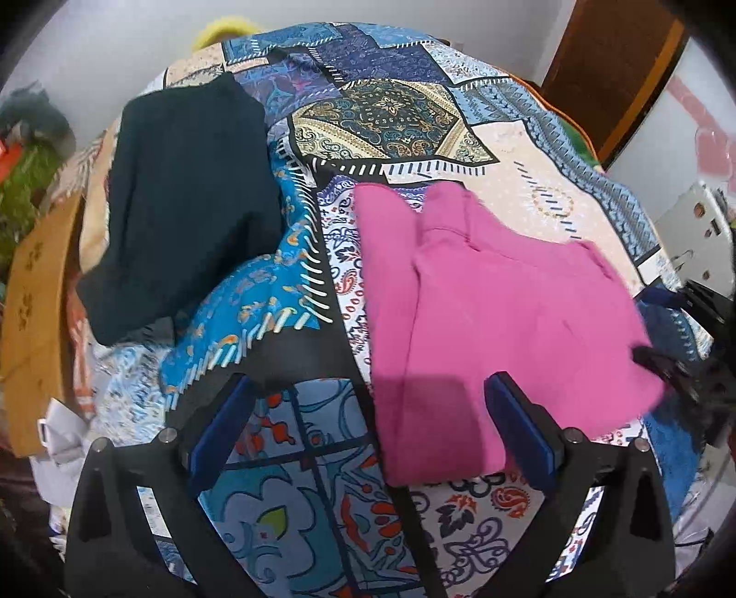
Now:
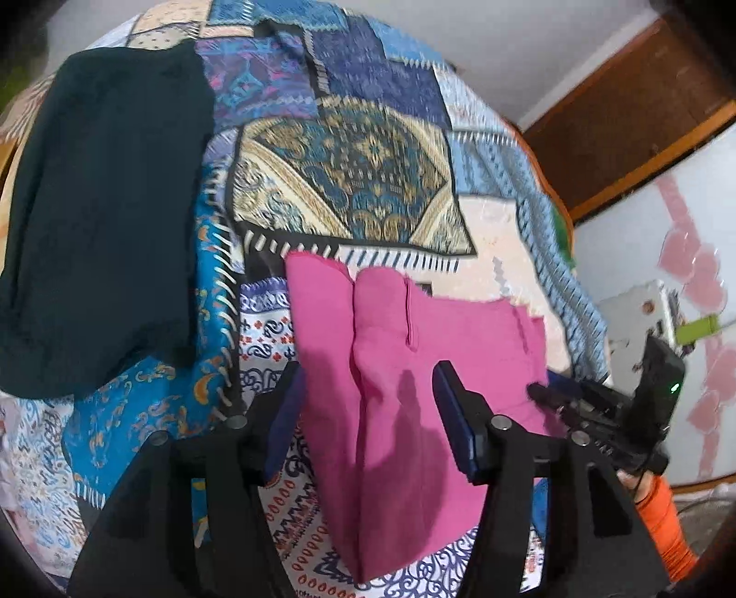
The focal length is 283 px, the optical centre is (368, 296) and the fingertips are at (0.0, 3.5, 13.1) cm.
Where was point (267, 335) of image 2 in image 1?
[341, 212]
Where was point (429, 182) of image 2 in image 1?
[442, 119]
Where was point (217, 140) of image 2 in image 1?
[273, 128]
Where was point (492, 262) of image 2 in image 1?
[515, 165]
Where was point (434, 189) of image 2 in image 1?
[448, 123]
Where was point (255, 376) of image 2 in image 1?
[336, 233]
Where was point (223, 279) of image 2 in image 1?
[302, 189]
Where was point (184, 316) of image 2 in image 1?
[276, 215]
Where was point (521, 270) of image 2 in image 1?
[543, 167]
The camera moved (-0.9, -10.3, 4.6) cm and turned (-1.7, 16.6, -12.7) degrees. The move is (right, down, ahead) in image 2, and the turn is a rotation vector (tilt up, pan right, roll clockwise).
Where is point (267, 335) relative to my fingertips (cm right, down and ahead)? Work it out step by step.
Match in image 1: (341, 212)
Lens distortion: small
Corrected for the turn = (341, 212) rotated by (1.7, -16.6, 12.7) degrees = (276, 183)
Shift in y = 183 - 335 = -152 px
Pixels from centre = 183 - 296 = -113 px
Depth = (focal length * move down - pixels from centre * move ahead) / shift = (283 * (-10.3) - (-113) * 4.6) / (-152) = (-2914.9 - (-519.8)) / (-152) = -2395.1 / (-152) = 15.8 cm
Right of the camera ≈ -5.9 cm
Down from the camera ≈ 2.2 cm
From the fingertips = (right, down, depth) - fingertips = (-5.9, 2.2, 15.8) - (0.0, 3.5, 13.1) = (-5.9, -1.3, 2.7) cm
Is that point where the fingertips would close? no
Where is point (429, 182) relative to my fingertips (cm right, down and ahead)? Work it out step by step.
Match in image 1: (442, 119)
Lens distortion: too large to triangulate
Depth ≈ 27.9 cm
Right of the camera ≈ 6.5 cm
Down from the camera ≈ -12.1 cm
From the fingertips = (right, down, depth) - fingertips = (6.5, -12.1, 27.9) - (0.0, 3.5, 13.1) = (6.5, -15.6, 14.8) cm
Is that point where the fingertips would close? no
